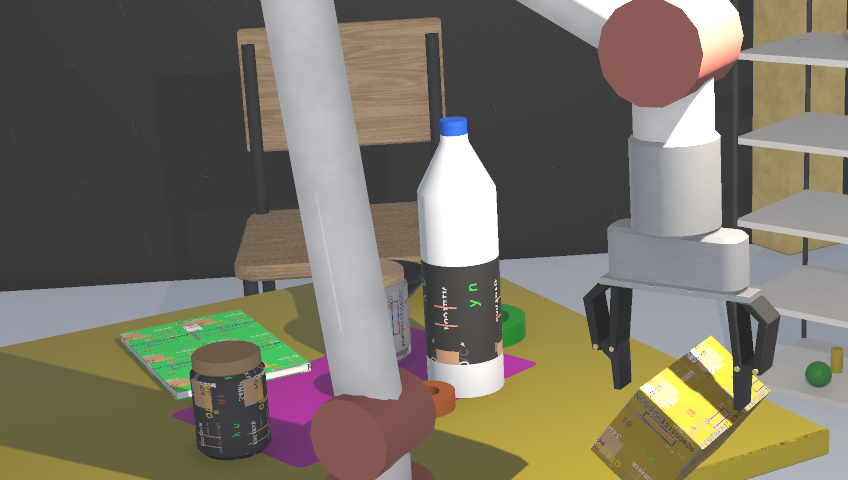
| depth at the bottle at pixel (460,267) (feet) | 5.3 |
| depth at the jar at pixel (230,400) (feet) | 5.0 |
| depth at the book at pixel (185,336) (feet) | 6.2 |
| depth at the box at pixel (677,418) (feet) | 3.7 |
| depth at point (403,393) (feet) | 4.5 |
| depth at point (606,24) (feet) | 3.6 |
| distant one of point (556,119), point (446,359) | point (556,119) |
